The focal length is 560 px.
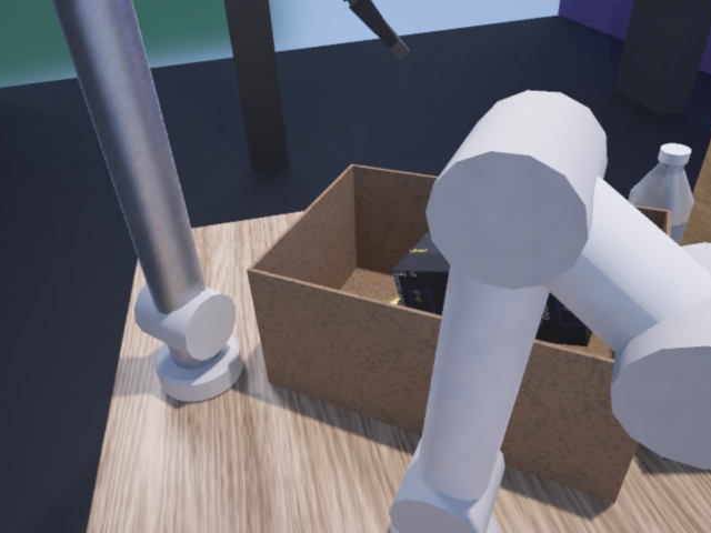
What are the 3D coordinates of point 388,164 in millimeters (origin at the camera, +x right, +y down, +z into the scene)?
(164, -525, 2911)

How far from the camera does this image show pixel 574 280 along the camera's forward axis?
259 millimetres

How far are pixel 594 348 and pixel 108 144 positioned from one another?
58.8cm

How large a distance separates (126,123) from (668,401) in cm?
44.0

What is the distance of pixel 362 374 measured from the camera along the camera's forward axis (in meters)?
0.590

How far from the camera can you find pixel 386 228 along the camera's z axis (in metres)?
0.796

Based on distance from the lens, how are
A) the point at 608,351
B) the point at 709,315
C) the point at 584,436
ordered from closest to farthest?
the point at 709,315 → the point at 584,436 → the point at 608,351

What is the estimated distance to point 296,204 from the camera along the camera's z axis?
2.620 m

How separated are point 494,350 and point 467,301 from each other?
0.034 meters

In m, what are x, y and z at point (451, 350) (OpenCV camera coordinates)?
(0.056, 0.049, 0.332)

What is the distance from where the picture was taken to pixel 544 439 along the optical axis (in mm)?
530

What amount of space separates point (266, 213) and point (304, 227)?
194.2 cm

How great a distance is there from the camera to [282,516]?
53.5 cm

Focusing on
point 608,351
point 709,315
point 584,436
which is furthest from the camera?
point 608,351

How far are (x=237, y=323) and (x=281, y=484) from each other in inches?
10.34

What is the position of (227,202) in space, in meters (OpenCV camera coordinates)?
(-0.622, -0.309, 2.673)

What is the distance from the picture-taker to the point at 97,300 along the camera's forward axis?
209.4 cm

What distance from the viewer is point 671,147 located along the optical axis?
2.211ft

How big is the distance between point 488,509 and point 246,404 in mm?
319

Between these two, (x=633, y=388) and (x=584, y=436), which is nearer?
(x=633, y=388)

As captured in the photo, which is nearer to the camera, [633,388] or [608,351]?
[633,388]

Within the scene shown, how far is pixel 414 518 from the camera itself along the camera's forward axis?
0.423 m
